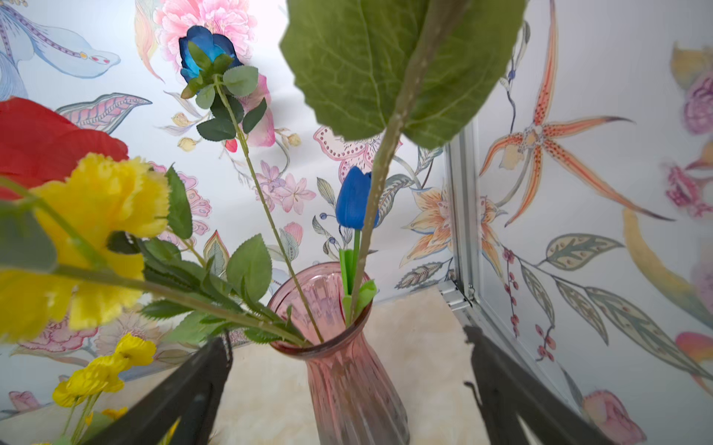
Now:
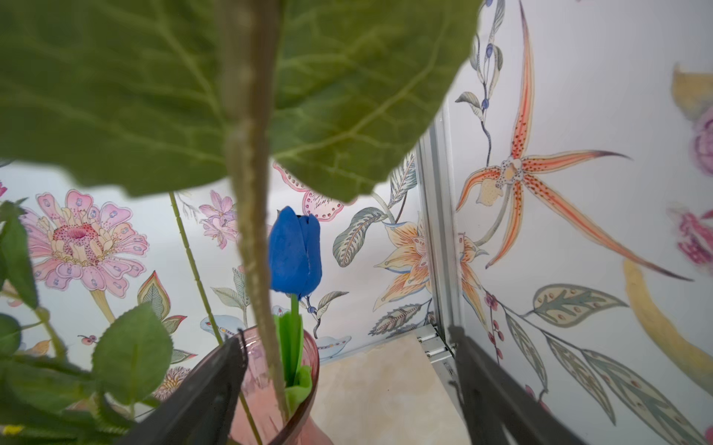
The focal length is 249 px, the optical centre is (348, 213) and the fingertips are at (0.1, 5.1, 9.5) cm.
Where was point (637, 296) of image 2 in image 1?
[631, 238]
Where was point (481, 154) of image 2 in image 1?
[506, 122]
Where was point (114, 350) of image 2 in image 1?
[237, 267]
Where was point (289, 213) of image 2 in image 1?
[357, 171]
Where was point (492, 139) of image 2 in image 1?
[516, 108]
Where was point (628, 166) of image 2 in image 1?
[632, 129]
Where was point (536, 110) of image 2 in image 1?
[557, 80]
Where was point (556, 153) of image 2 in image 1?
[573, 119]
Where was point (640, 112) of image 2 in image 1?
[644, 82]
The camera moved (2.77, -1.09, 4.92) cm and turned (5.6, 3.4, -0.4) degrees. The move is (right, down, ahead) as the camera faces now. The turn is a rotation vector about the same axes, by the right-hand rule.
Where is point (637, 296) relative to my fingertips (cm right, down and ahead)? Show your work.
Same point in image 1: (631, 238)
Lens distortion: small, but non-square pixels can throw off triangulation
Depth ~ 16.8 cm
Right of the camera ~ 19.5 cm
Down from the camera ~ 5.3 cm
Offset = (right, down, depth) - fingertips = (19.5, 5.3, 16.8) - (0.1, 5.1, 9.5) = (19.4, 0.2, 7.3) cm
Is that point where the fingertips would close? no
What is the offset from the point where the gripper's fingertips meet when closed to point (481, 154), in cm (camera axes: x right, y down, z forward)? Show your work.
Same point in image 1: (506, 122)
Lens distortion: small
Corrected for the turn = (506, 122) rotated by (-5.6, -3.4, 0.4) degrees = (482, 152)
Shift in y = 152 - 154 = -2 px, too small to triangulate
Depth ~ 28.5 cm
Right of the camera ~ 15.3 cm
Down from the camera ~ -6.3 cm
Offset = (right, down, depth) - fingertips = (15.3, -6.3, 28.5) - (0.1, 5.1, 9.5) = (15.2, -11.4, 19.0) cm
Is that point where the fingertips would close? no
